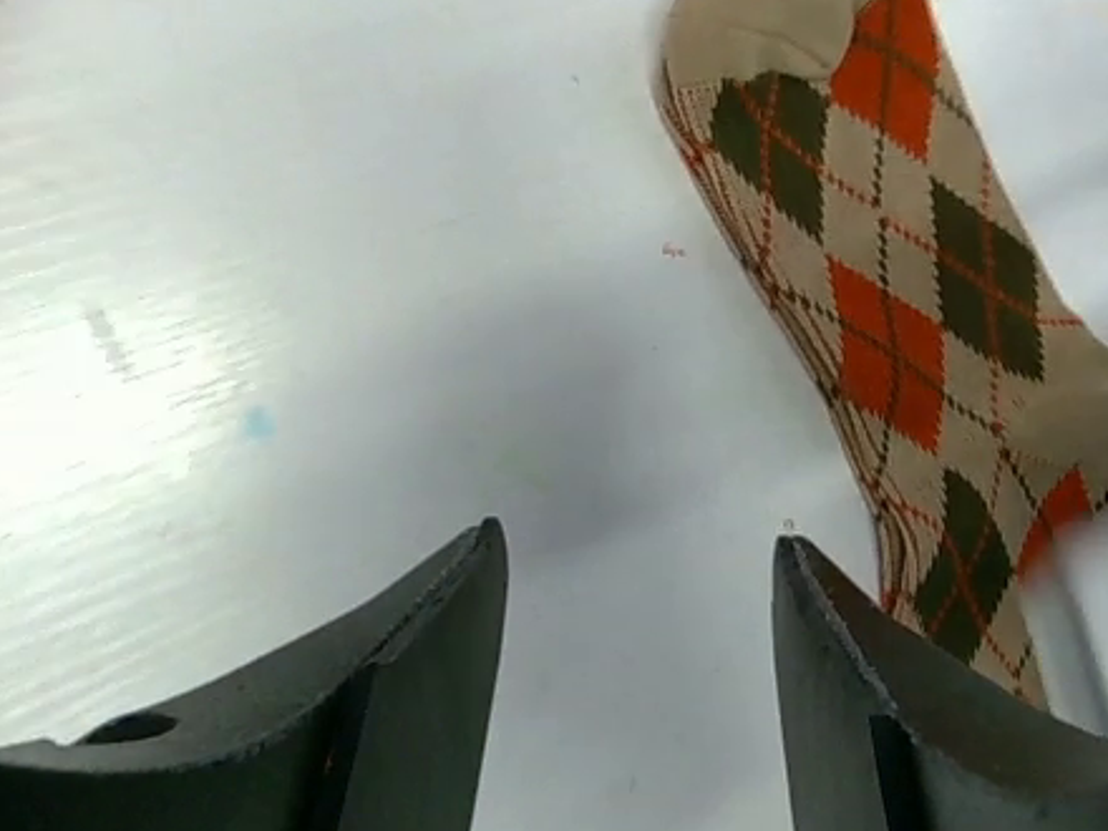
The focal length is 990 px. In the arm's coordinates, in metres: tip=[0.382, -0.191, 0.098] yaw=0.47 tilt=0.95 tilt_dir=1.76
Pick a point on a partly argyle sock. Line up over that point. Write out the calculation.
Partly argyle sock: pixel (990, 419)
Spot straight below the gripper: (515, 517)
Offset right in the picture ~ 0.129 m
Offset up in the picture ~ 0.025 m
Picture right, in the arm's axes = (cos(yaw), sin(yaw)) = (cos(0.47), sin(0.47)) = (0.892, 0.453)
Picture up, in the arm's axes = (-sin(yaw), cos(yaw)) = (-0.453, 0.892)
Move = offset right * picture right + offset up * picture up = 0.129 * (0.892, 0.453) + 0.025 * (-0.453, 0.892) = (0.104, 0.081) m
Goal = tip + move = (0.382, -0.191) + (0.104, 0.081) = (0.486, -0.110) m
Distance to move = sqrt(0.104**2 + 0.081**2) = 0.132 m
Already lined up (within 0.02 m)? 0.132 >= 0.02, so no
